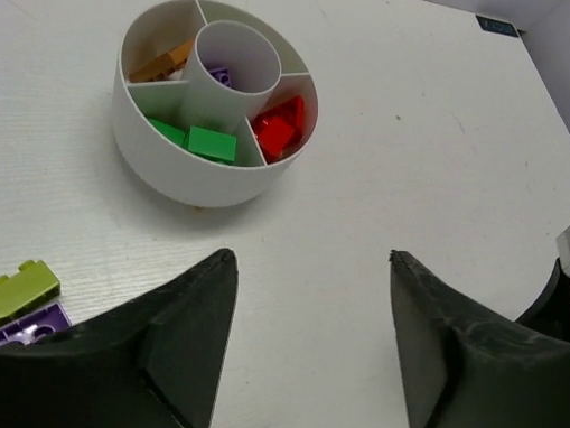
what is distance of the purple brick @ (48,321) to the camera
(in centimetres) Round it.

Roughly 27 cm from the viewpoint.

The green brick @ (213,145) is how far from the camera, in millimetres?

It's 295 mm away.

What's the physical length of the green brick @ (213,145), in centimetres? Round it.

Somewhere around 3 cm.

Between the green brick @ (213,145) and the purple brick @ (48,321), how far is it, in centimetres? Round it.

Approximately 15 cm.

